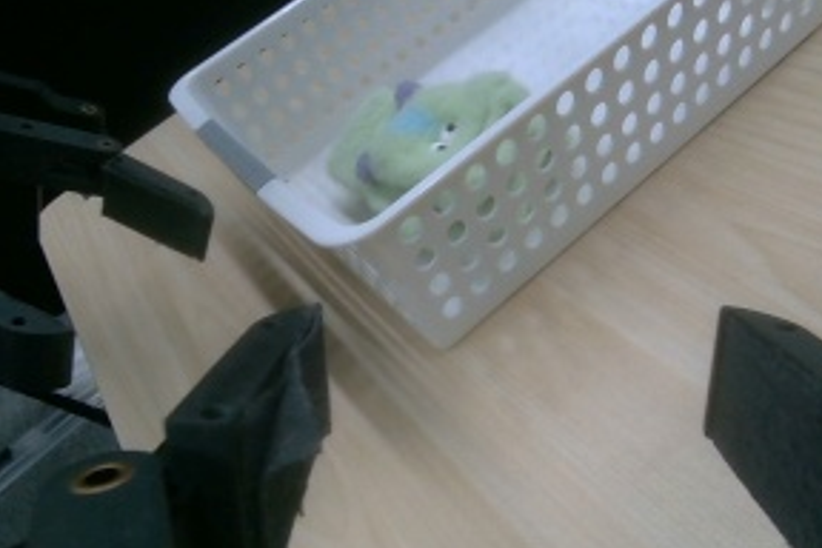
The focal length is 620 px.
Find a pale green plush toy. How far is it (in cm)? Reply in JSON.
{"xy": [415, 124], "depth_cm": 29.1}
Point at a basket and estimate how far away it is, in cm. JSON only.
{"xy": [632, 38], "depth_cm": 22.8}
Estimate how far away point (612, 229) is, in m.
0.276
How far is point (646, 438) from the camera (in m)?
0.214
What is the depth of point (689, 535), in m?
0.191
